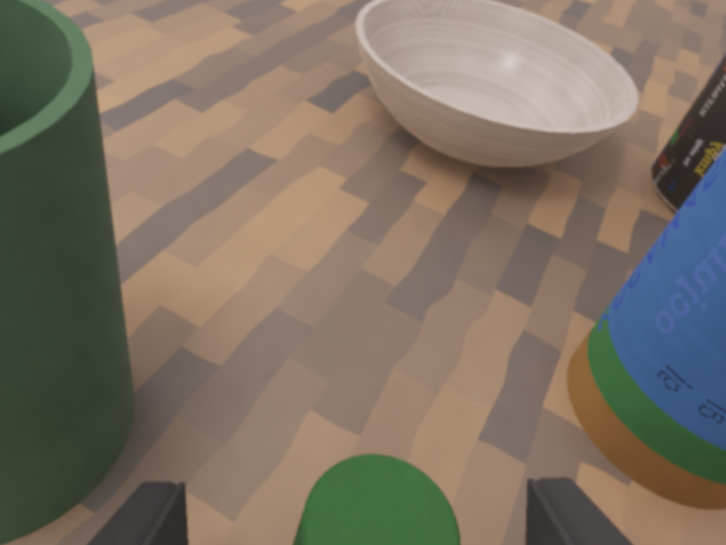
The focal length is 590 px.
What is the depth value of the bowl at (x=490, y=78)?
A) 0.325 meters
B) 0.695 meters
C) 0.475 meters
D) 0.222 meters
A
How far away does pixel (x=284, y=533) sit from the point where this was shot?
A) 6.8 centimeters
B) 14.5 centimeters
B
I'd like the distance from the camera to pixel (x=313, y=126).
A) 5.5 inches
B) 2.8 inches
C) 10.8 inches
C
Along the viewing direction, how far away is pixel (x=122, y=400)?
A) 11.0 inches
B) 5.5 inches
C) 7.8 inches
B
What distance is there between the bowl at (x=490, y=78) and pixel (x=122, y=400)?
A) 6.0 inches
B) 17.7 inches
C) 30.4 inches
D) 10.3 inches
D
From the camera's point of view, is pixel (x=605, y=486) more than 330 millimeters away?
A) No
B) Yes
A
